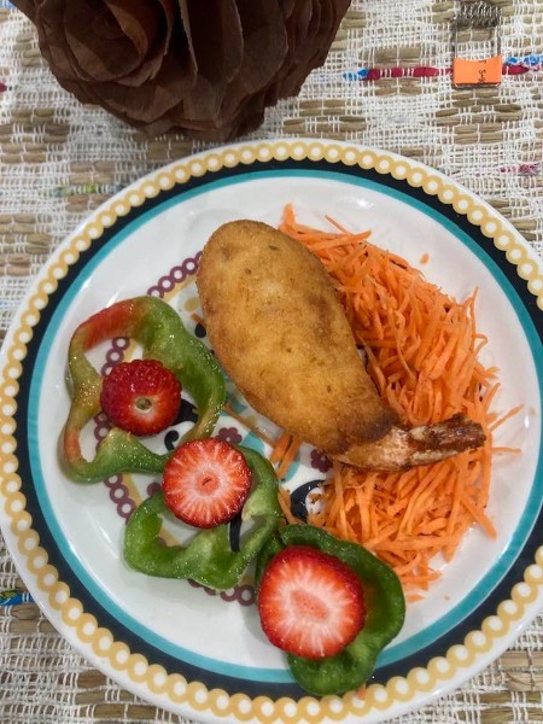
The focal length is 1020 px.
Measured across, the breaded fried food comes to 1.9 in.
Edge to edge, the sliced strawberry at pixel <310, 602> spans 1.6 in.
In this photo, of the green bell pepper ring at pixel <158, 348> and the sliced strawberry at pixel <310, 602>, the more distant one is the green bell pepper ring.
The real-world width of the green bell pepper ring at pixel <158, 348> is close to 2.5 in.
